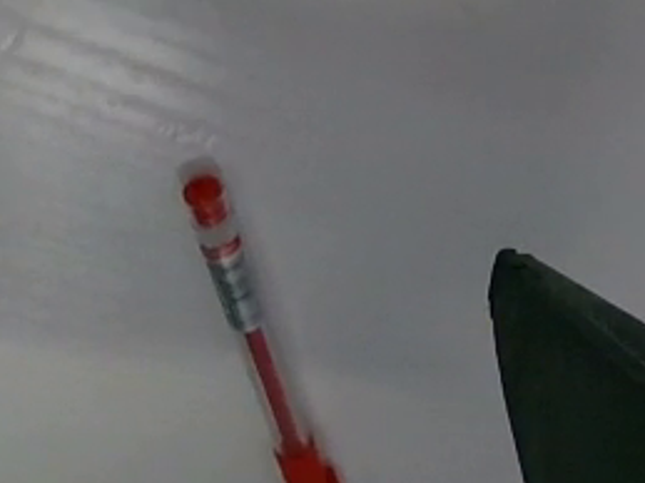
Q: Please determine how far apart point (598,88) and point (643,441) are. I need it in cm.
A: 13.0
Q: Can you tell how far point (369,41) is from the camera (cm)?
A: 19.1
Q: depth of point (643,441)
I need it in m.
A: 0.096
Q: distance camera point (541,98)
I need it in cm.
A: 21.0
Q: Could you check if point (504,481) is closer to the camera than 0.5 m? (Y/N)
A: Y
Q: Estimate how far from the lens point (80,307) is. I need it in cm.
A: 21.4
